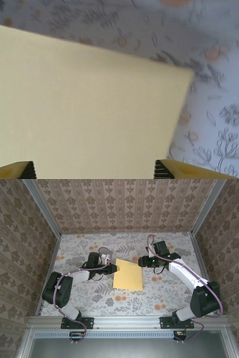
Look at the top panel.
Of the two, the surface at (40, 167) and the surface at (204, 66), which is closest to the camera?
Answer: The surface at (40, 167).
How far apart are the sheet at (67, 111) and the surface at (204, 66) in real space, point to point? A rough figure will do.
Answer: 13 centimeters.
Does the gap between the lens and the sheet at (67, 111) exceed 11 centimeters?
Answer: Yes.
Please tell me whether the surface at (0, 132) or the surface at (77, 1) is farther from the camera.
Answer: The surface at (77, 1).
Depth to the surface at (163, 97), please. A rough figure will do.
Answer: 17 centimeters.
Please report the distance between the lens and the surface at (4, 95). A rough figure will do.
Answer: 19 centimeters.
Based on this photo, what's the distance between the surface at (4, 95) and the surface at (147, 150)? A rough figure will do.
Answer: 12 centimeters.
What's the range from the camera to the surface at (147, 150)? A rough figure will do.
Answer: 17 centimeters.
